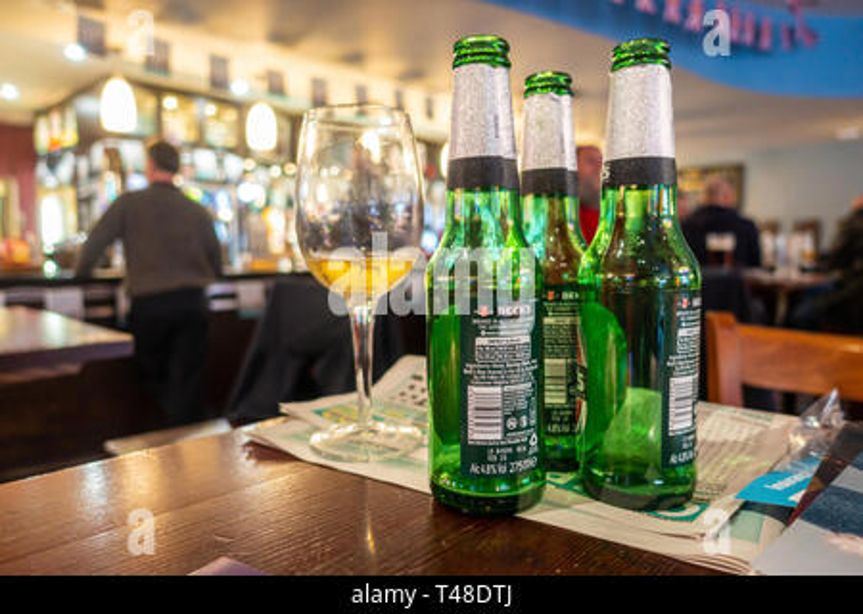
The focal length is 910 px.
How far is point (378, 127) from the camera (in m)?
0.498
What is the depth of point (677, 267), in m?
0.410
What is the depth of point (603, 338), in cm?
41.6
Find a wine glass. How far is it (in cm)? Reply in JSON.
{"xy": [359, 244], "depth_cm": 50.5}
